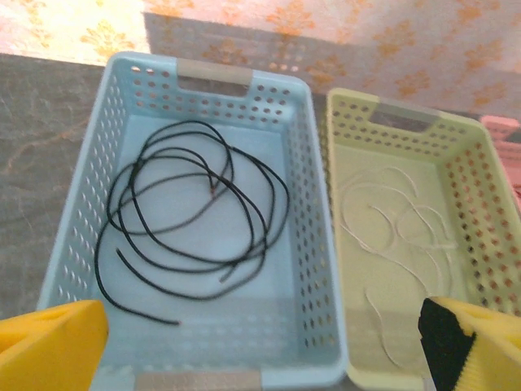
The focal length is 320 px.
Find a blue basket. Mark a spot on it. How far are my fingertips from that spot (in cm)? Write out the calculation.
Where the fingertips would meet: at (260, 314), depth ~ 9.4 cm
Blue basket: at (273, 334), depth ~ 30.2 cm
Ahead = object depth - fingertip depth = 30.2 - 9.4 = 20.8 cm
Right of the fingertips ~ 1.5 cm
Down from the fingertips ~ 9.6 cm
Distance = sqrt(ahead**2 + right**2 + down**2) = sqrt(20.8**2 + 1.5**2 + 9.6**2) = 23.0 cm
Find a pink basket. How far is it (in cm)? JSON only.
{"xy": [505, 132], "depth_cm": 42.1}
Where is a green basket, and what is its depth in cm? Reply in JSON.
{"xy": [444, 151], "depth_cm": 42.9}
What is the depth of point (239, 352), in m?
0.29
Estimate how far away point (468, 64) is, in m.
0.46
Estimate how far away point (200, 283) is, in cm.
30.9
